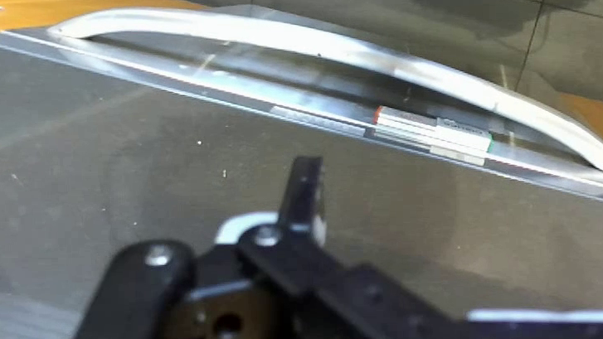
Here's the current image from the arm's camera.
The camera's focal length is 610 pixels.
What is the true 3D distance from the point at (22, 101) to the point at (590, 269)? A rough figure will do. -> 19 inches
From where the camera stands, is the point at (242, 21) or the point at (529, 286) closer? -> the point at (529, 286)
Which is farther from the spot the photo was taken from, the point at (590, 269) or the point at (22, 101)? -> the point at (22, 101)
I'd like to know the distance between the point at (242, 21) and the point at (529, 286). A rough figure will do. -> 14 inches
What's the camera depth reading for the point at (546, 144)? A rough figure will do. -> 21 inches
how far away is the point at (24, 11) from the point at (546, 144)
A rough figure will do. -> 26 inches
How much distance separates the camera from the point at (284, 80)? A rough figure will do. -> 23 inches
